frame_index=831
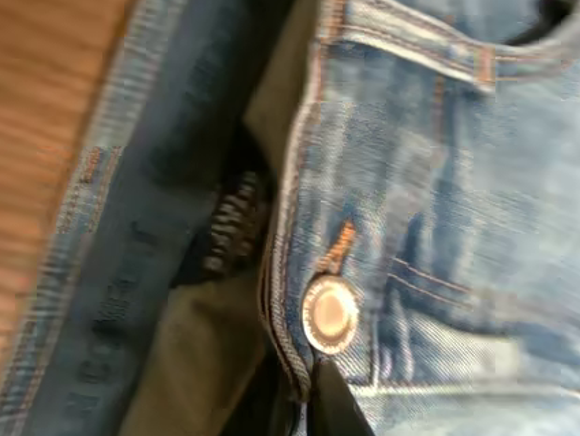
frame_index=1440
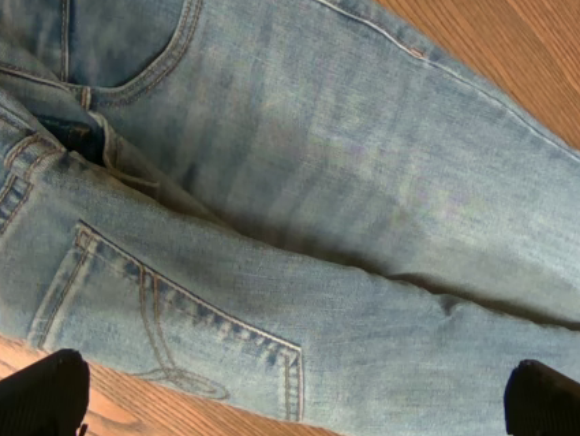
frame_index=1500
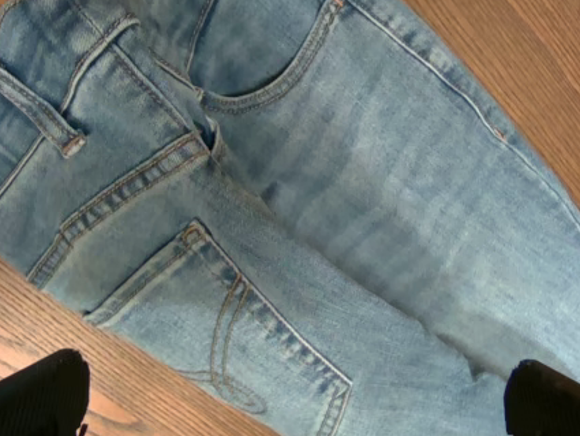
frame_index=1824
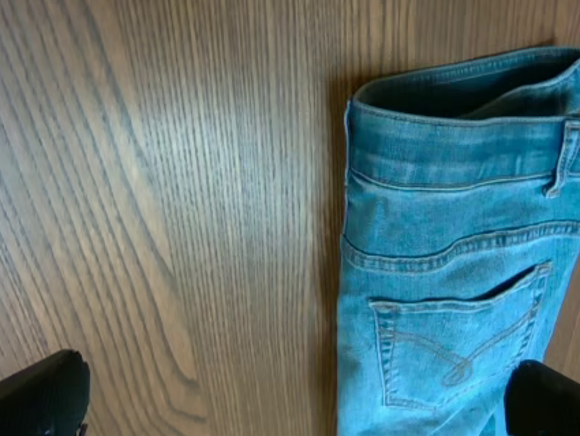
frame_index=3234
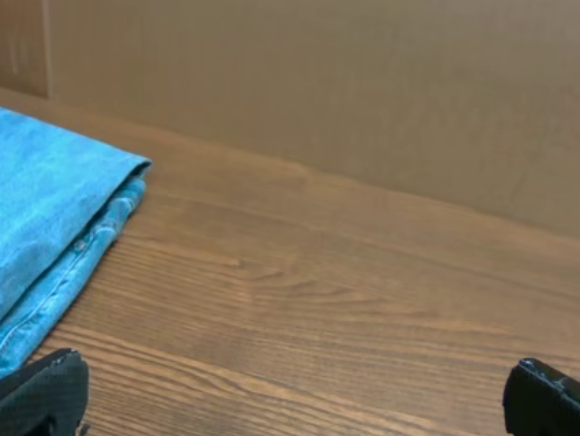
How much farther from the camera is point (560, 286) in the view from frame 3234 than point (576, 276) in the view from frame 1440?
142 mm
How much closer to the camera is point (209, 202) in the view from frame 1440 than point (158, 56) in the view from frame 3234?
317 mm
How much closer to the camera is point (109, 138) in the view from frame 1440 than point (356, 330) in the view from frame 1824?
57 mm
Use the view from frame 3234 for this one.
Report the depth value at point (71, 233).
roughly 336 mm
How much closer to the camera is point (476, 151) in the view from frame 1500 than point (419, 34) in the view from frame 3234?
220 mm
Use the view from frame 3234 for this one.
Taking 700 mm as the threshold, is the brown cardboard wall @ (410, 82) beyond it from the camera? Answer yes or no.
no
